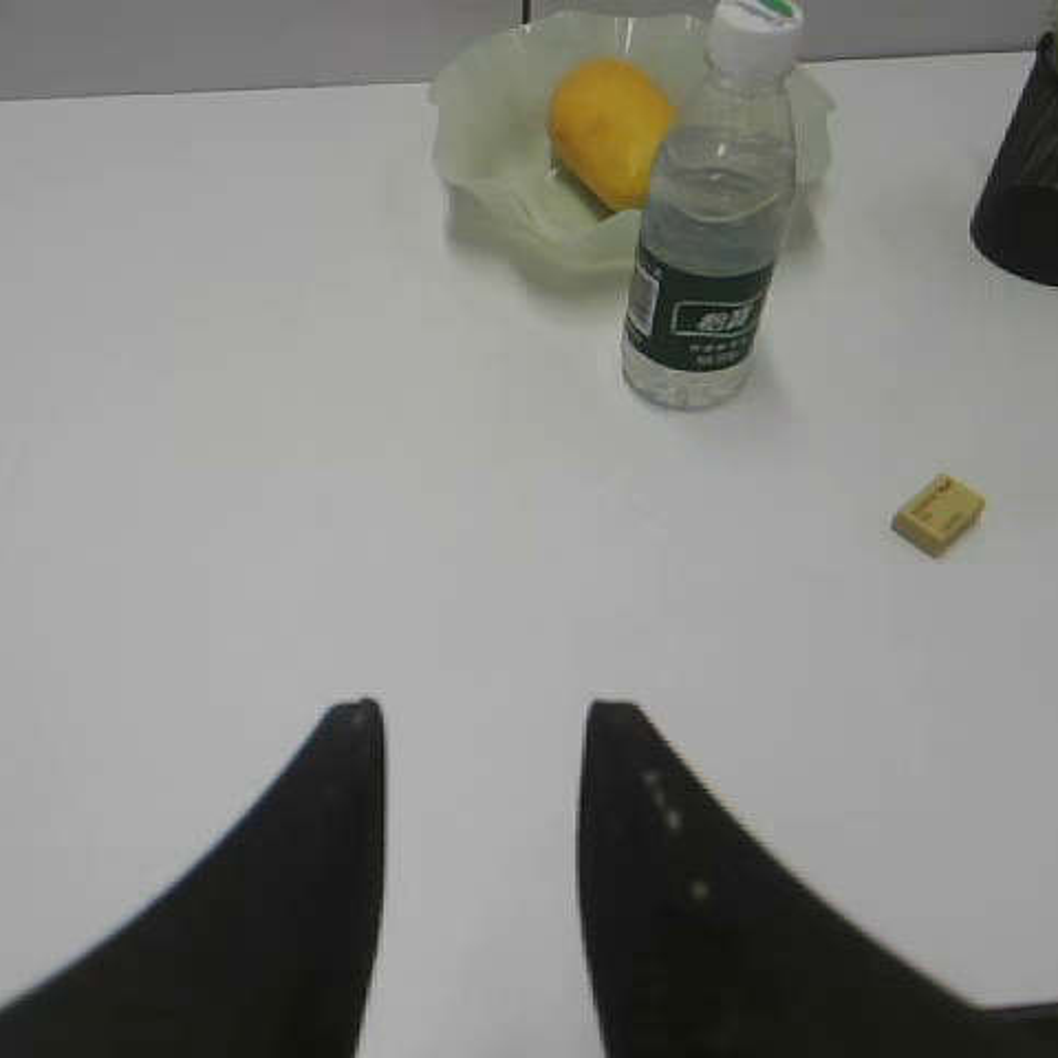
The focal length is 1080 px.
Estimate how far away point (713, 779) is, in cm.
37.4
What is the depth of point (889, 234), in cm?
58.0
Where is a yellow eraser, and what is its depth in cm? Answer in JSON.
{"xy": [944, 508], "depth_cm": 43.9}
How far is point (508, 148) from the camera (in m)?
0.611
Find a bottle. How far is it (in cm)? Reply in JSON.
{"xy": [724, 177], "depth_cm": 41.4}
